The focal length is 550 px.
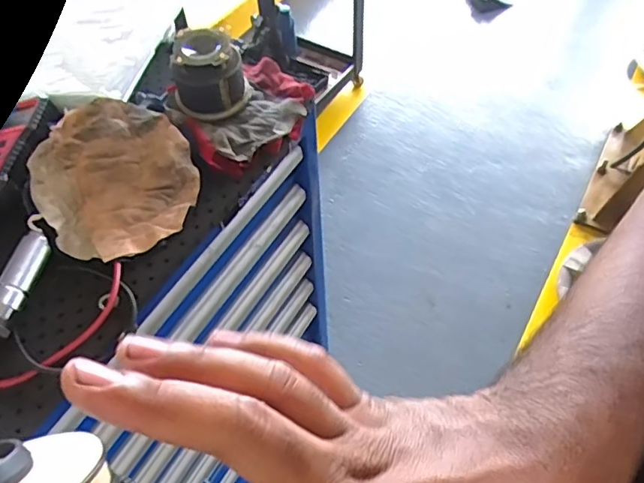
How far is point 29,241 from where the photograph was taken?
1.656ft

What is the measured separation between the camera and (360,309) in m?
1.561

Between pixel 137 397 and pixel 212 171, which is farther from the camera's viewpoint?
pixel 212 171

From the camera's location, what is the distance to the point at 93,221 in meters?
0.533

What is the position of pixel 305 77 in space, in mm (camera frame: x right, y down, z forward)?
(-64, -620, 2098)

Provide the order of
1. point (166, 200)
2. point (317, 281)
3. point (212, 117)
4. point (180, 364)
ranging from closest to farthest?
point (180, 364) < point (166, 200) < point (212, 117) < point (317, 281)

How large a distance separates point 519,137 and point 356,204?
2.165 feet

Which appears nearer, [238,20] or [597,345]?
[597,345]

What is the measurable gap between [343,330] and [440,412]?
1319 mm

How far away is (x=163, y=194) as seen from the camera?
1.805 ft

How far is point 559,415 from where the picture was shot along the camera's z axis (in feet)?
0.657

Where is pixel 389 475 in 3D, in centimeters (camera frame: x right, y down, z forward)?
(2.2, 7.7, 18.3)

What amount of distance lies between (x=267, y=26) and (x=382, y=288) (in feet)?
3.876

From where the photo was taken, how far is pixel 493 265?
1.658 m

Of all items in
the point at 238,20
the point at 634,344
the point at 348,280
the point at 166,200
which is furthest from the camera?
the point at 238,20

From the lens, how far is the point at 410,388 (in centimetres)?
147.4

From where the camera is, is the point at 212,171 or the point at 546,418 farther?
the point at 212,171

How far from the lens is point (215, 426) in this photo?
0.543ft

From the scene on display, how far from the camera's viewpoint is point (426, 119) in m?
2.010

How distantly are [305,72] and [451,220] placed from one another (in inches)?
32.89

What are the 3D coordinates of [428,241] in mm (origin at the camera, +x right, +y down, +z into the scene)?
(328, 1, 1703)

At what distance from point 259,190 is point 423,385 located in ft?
3.386

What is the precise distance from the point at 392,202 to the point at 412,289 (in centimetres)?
32.9
